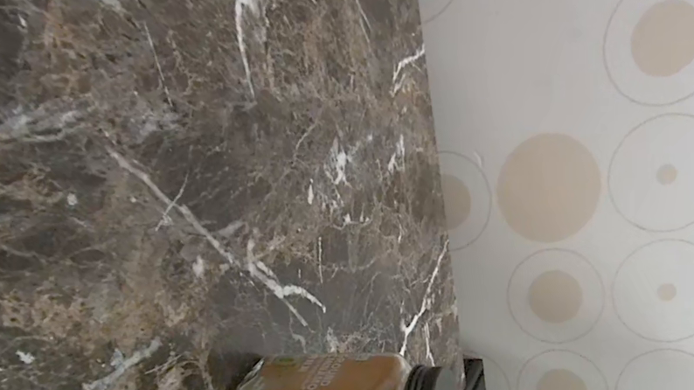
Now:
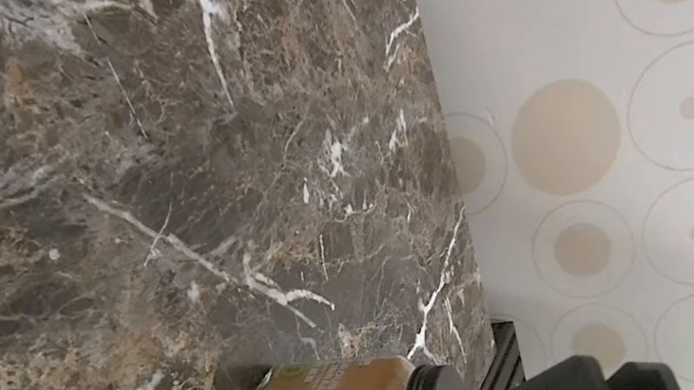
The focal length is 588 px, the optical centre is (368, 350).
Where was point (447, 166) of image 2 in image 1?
[437, 198]
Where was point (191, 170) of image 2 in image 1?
[209, 147]
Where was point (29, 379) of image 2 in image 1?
[32, 320]
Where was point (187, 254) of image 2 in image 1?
[196, 227]
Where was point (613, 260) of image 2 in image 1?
[583, 309]
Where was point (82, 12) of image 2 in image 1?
out of view
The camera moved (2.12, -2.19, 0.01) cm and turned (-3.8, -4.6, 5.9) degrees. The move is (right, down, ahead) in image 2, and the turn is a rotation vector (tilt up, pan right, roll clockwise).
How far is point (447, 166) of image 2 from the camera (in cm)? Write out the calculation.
Same point in image 1: (437, 198)
Lens distortion: small, but non-square pixels can throw off triangulation
Depth by eye ≈ 56.0 cm
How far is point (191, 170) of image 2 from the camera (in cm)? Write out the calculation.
Same point in image 1: (209, 147)
Lens distortion: small, but non-square pixels can throw off triangulation
Depth by eye ≈ 28.3 cm
